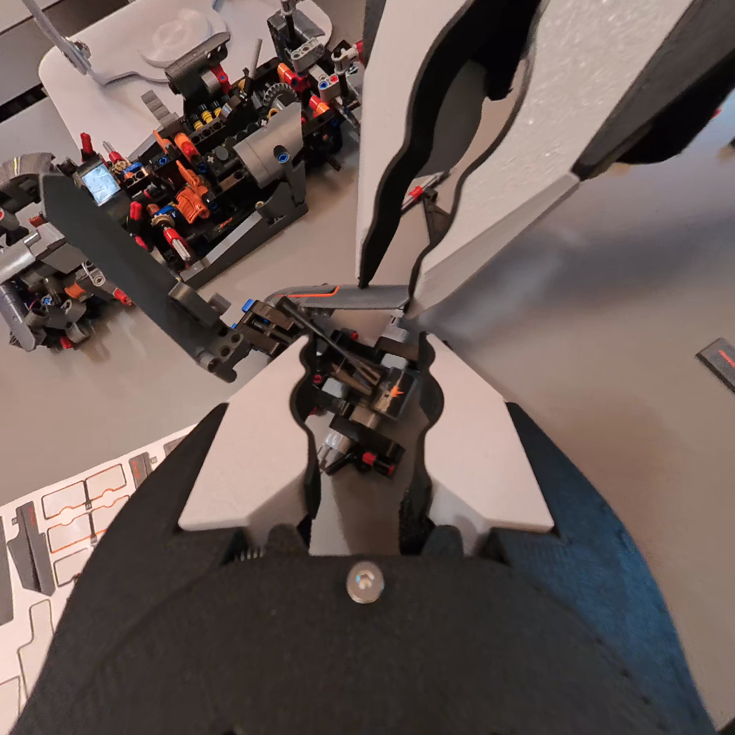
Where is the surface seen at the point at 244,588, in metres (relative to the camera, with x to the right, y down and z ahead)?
(-0.019, 0.035, 0.048)

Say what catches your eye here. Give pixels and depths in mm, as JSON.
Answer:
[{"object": "white sticker sheet", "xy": [59, 517], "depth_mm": 177}, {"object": "long dark blade", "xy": [107, 246], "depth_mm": 97}, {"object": "small black sub-assembly", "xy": [358, 397], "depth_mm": 154}]

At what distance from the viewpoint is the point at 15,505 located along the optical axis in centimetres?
18.1

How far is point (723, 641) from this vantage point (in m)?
0.14

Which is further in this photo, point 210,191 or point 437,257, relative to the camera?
point 210,191

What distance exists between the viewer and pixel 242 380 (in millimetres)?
189

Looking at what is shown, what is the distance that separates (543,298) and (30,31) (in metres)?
0.51

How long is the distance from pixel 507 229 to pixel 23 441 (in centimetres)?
28.6

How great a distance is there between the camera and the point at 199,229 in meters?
0.21

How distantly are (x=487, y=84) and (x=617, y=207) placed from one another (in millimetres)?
145

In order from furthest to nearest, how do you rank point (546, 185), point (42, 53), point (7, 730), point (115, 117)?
point (42, 53), point (115, 117), point (7, 730), point (546, 185)

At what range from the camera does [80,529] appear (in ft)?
0.57

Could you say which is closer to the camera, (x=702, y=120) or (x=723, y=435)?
(x=702, y=120)

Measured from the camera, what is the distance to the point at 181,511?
63mm

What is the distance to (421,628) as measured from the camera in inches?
1.74

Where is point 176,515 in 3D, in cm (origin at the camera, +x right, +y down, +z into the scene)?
(-3.9, 3.0, 6.2)

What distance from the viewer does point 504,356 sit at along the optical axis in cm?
17.8

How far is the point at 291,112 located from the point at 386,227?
0.408 feet
